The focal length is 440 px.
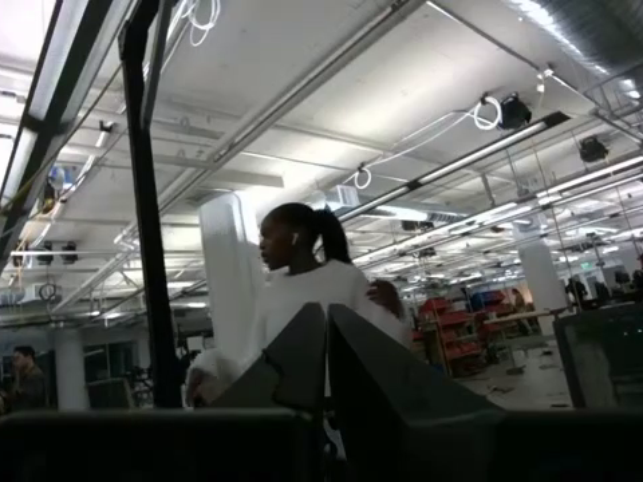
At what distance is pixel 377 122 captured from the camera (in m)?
4.250

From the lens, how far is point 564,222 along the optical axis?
18.761ft

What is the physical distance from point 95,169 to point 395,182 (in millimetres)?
3495

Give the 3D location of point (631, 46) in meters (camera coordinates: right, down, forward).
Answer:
(1.977, -1.248, 2.943)

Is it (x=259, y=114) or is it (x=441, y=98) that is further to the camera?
(x=441, y=98)

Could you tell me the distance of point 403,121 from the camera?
4.339 meters

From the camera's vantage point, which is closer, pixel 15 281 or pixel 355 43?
pixel 355 43

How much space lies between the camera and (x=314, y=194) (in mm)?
5518

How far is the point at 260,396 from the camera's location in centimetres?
6.0

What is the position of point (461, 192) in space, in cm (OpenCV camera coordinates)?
(178.2, -62.6, 573.9)

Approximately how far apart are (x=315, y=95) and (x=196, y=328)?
3.125 meters

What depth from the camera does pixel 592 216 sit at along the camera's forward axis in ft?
18.651

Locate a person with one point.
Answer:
[302, 287]

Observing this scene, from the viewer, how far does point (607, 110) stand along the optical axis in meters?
4.221

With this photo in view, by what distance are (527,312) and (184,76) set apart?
15.434 ft

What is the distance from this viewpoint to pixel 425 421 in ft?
0.177

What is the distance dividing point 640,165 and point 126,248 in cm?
606.3
